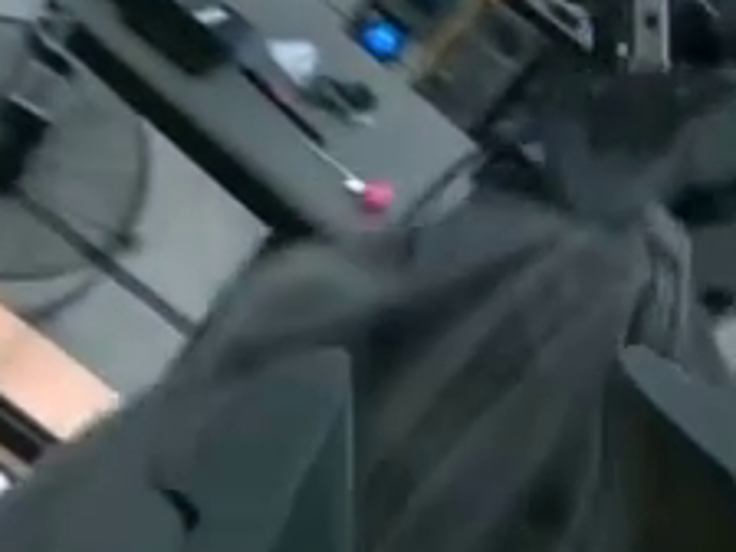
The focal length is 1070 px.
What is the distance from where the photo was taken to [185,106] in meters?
1.064

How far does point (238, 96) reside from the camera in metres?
1.145

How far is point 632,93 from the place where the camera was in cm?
29.7

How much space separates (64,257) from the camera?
7.012ft

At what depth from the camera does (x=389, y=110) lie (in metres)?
1.419

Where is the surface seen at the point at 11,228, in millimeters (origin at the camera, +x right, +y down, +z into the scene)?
(-688, -94, 2059)

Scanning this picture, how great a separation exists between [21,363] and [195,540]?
0.795m

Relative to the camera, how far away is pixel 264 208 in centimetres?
106.8

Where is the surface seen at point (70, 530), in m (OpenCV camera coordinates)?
(-0.019, 0.016, 0.069)

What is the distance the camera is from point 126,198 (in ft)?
6.977

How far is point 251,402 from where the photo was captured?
9.1 cm

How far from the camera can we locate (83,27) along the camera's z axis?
108.3cm

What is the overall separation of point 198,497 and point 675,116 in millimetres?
246

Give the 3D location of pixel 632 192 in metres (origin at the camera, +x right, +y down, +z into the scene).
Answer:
(0.067, -0.021, 0.268)
